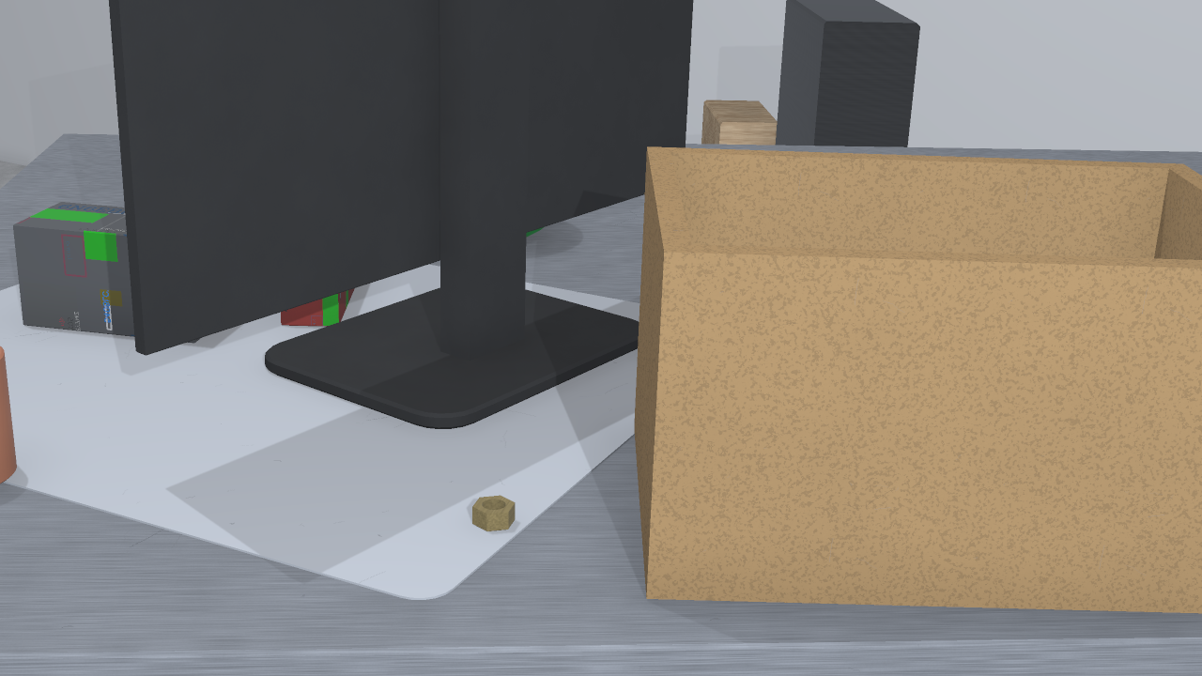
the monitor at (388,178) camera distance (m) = 0.899
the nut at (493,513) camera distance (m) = 0.762
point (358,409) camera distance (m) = 0.905
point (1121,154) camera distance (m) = 1.640
